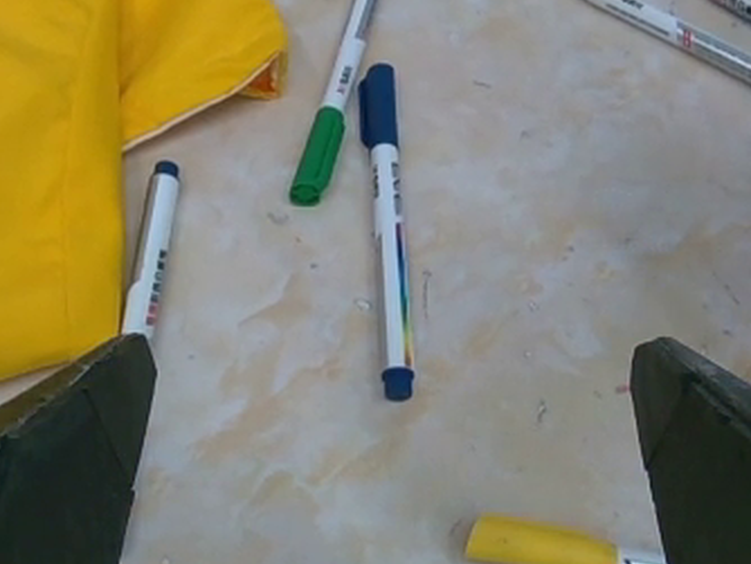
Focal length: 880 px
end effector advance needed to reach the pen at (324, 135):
16.1 centimeters.
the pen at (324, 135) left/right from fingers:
2.6 centimeters left.
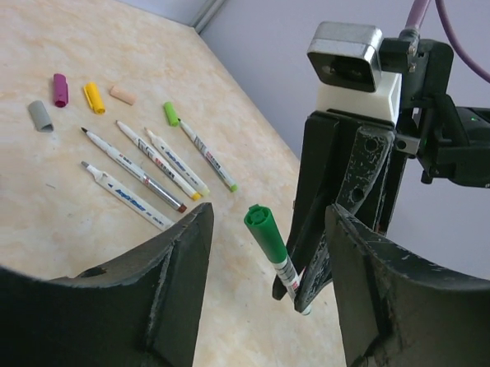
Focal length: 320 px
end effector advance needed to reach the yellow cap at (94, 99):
21.0 centimeters.
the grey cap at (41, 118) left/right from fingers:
21.1 centimeters left.
